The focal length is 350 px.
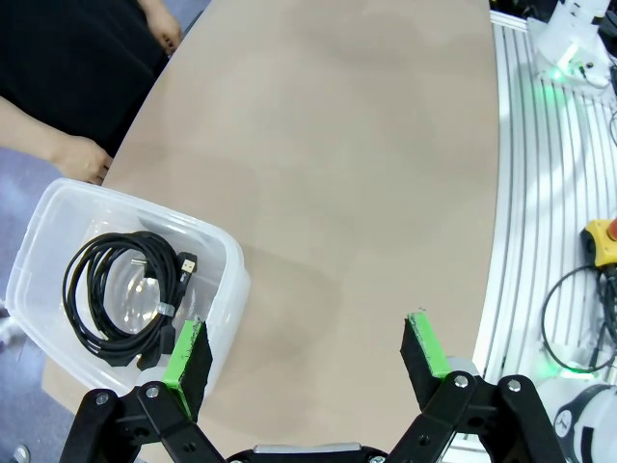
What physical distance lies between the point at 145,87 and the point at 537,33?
3.153 ft

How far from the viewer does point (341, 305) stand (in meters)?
0.40

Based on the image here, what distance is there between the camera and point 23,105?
45.0 cm

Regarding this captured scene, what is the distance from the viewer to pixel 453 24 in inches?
20.64

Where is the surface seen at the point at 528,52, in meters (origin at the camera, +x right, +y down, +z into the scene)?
(0.546, -0.456, 0.655)

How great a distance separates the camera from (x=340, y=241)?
0.43 metres

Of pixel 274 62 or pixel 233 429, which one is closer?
pixel 233 429

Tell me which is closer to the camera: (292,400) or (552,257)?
(292,400)

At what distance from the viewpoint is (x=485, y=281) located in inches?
15.21

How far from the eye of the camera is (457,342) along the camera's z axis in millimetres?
369

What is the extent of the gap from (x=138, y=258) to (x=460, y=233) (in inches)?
17.06

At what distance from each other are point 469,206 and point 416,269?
11.1 cm

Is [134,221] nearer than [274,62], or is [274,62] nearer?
[134,221]

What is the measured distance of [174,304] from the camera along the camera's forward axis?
369mm

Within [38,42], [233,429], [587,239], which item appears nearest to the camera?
[233,429]

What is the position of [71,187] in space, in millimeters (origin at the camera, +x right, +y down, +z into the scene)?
(-317, -67, 391)

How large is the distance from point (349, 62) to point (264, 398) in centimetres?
51.0

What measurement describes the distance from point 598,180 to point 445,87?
40.8cm

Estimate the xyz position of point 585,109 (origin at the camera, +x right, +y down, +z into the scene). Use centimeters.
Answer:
(64.4, -29.6, 58.6)

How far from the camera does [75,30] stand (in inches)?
17.75

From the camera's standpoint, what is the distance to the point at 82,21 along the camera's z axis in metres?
0.45

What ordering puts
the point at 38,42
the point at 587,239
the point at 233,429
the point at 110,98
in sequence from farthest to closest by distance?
the point at 110,98
the point at 587,239
the point at 38,42
the point at 233,429

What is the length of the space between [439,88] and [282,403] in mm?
494
